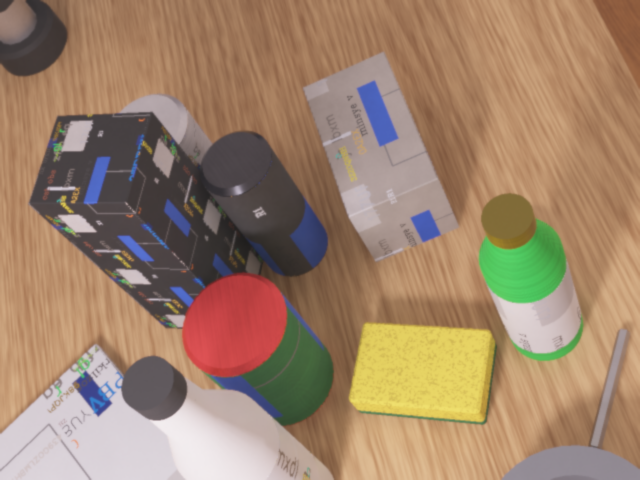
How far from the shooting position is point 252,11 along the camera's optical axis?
974 millimetres

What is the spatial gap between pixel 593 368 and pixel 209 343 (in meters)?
0.258

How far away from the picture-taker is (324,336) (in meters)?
0.792

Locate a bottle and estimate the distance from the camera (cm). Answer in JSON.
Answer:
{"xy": [215, 428], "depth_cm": 58.7}

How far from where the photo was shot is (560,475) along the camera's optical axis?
642 mm

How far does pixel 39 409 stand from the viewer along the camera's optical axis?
829 mm

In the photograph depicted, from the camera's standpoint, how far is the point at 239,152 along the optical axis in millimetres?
726

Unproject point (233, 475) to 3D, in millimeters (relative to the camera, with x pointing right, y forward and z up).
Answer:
(-49, 606, -134)

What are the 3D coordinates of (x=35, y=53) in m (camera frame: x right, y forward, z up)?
(-0.269, 1.001, 0.176)

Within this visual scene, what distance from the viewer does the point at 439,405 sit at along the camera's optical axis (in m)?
0.709

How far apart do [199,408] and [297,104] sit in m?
0.396

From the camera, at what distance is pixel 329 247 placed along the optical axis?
0.828 meters

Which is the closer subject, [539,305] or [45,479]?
[539,305]

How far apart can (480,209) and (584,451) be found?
222mm

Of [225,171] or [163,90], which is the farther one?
[163,90]

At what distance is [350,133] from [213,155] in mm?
109

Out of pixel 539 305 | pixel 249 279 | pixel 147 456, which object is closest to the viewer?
pixel 539 305

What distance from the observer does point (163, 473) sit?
30.26 inches
